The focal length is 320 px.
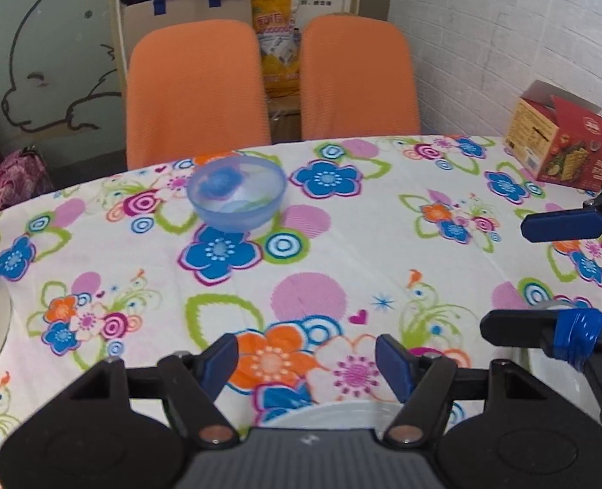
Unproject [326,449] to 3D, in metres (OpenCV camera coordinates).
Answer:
(0.005, 0.038, 0.051)

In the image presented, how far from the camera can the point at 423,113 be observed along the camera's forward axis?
106.7 centimetres

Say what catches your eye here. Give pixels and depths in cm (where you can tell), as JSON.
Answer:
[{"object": "worktop", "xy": [324, 255], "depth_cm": 30.4}, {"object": "red box", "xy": [562, 141], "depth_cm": 38.1}, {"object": "white plate", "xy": [337, 415], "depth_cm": 16.0}, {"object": "see-through blue bowl", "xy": [237, 193]}]

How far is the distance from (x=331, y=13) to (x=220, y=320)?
1305 mm

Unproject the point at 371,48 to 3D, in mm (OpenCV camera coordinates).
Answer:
(196, -566, 788)

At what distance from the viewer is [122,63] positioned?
927 mm

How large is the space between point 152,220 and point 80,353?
0.549ft

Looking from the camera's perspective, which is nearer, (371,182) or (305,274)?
(305,274)

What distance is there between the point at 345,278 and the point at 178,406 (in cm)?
23.0

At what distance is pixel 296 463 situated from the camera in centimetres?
4.8

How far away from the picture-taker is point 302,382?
0.22 metres

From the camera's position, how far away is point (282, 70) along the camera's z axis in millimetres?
1055

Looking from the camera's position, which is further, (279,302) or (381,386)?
(279,302)

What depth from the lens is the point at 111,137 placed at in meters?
1.20

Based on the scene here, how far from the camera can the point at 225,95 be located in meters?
0.72

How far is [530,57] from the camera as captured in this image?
1.808 ft

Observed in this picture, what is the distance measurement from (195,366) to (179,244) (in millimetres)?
228

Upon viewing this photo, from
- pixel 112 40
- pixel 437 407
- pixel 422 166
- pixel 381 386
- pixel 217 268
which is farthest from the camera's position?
pixel 112 40
